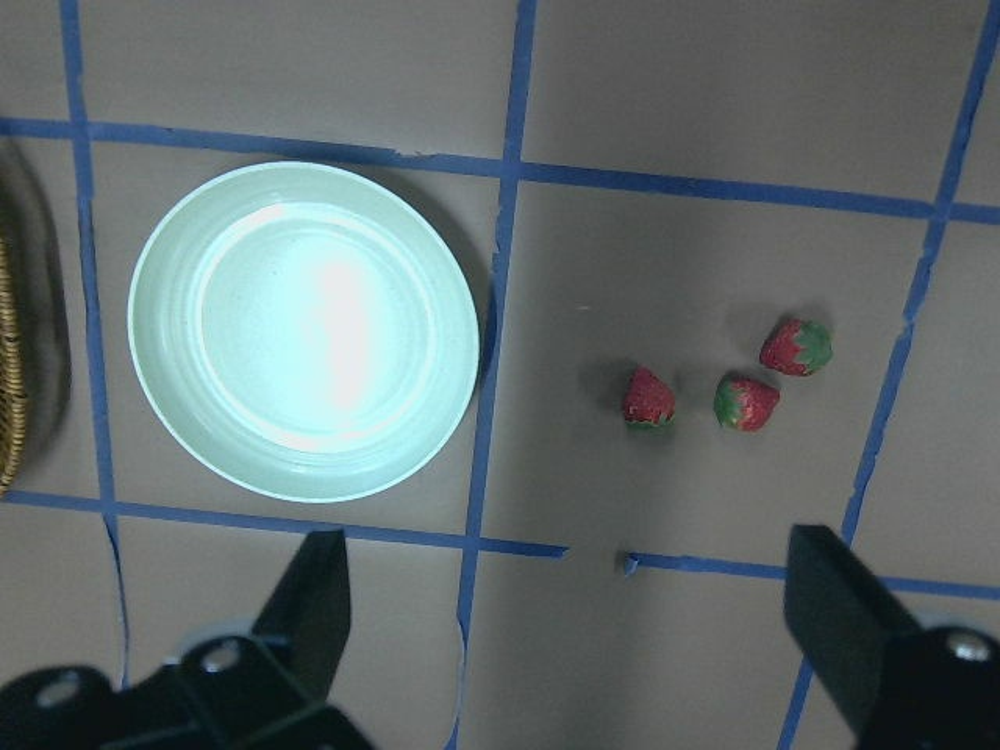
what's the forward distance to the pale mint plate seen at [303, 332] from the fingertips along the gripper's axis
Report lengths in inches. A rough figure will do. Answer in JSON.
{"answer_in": 11}

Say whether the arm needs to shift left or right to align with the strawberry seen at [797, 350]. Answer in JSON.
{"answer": "right"}

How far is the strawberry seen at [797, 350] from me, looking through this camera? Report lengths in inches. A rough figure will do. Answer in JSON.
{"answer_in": 16}

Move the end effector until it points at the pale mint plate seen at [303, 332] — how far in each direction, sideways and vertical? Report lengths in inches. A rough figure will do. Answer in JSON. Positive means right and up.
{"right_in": -5, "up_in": 0}

